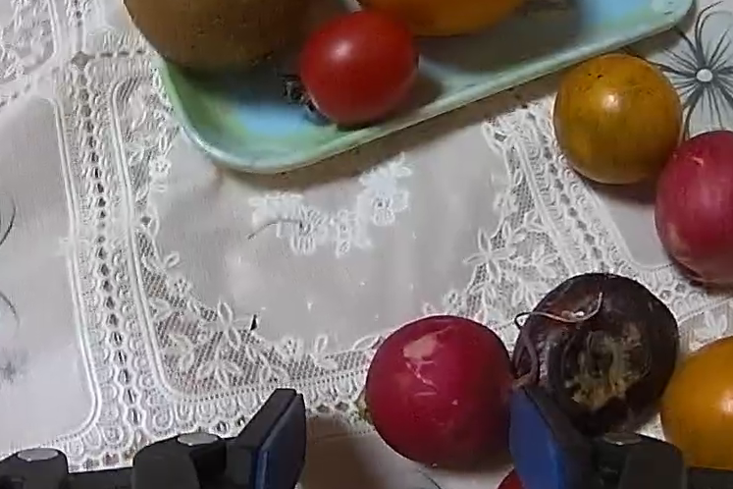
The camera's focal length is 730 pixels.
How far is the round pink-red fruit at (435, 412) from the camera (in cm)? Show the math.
Real size ≈ 3.5 cm
Edge pixels: (431, 468), (444, 315)
Size in pixels = √((444 − 431)² + (468 − 315)²) = 154 px
Distance = focal length × real size / size in pixels = 730 × 3.5 / 154 = 16.6 cm
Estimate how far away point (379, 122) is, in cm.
21.0
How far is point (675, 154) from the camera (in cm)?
19.0
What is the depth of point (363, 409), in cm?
17.7
